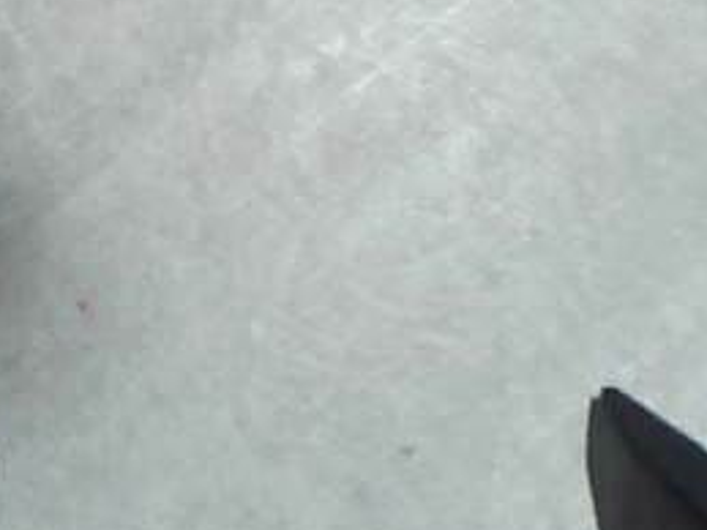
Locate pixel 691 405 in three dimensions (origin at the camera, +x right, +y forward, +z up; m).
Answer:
(0.097, 0.370, -0.040)

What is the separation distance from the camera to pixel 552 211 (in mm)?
364

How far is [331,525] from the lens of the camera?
1.041 feet

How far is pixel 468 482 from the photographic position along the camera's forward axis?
1.100 ft

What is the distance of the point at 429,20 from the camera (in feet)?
1.180

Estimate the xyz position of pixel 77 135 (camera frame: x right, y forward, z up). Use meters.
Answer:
(-0.070, 0.309, 0.033)

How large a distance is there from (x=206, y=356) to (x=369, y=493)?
0.055 m

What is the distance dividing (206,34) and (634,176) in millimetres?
139

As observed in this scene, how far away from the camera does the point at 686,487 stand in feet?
0.337

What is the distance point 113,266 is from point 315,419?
65mm

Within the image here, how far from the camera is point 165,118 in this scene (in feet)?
1.049

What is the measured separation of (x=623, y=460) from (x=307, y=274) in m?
0.220

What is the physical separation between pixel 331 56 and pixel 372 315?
0.073m

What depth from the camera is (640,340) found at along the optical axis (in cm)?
36.7

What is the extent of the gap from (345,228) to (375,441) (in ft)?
0.184

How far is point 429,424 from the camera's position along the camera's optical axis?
0.334 m

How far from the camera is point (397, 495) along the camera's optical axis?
326mm

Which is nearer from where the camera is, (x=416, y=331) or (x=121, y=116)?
(x=121, y=116)

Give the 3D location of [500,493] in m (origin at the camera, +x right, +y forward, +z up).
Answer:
(0.039, 0.339, -0.060)
